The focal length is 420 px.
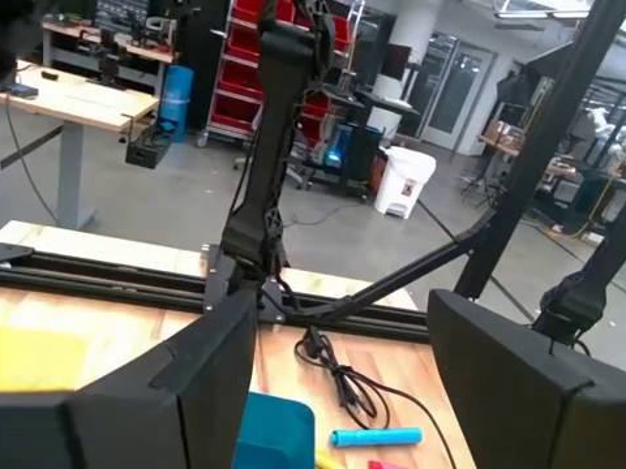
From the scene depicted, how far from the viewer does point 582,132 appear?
519.6 centimetres

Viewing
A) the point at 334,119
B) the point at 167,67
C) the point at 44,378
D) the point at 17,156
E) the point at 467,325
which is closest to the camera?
the point at 467,325

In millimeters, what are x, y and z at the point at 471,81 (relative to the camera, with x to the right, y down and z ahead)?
(1978, -1915, 5293)

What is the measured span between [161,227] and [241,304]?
2.73m

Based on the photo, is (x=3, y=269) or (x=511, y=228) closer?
(x=3, y=269)

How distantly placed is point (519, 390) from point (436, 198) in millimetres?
5138

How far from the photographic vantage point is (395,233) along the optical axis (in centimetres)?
384.3

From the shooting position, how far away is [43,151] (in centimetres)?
307.4

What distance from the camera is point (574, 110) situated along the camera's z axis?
58.9 cm

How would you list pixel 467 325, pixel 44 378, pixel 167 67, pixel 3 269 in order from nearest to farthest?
1. pixel 467 325
2. pixel 44 378
3. pixel 3 269
4. pixel 167 67

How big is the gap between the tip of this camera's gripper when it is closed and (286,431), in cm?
40.2

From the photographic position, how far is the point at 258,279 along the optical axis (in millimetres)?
637

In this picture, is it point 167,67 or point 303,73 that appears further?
point 167,67

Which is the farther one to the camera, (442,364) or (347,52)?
(347,52)

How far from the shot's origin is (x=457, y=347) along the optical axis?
90 mm

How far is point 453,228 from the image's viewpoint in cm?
427.1

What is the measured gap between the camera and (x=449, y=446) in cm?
54.6

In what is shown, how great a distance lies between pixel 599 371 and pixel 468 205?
5325 millimetres

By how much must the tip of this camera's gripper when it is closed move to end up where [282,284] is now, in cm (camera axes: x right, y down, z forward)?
(-5.8, 6.0, 56.8)

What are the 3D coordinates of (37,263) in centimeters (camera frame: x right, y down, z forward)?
(-41.1, 4.4, 61.8)

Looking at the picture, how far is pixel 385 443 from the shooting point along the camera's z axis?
51.2 centimetres

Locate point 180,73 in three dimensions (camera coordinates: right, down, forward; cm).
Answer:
(-116.0, -141.0, 367.8)

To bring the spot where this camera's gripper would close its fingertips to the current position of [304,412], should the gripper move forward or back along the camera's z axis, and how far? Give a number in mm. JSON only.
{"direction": "forward", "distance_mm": 337}

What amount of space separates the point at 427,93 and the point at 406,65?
1336 millimetres

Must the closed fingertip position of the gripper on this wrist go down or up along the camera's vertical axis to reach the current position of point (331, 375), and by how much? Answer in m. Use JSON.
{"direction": "down", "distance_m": 0.179}

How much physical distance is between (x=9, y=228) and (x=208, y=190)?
2.77 m

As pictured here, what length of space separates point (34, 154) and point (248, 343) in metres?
3.59
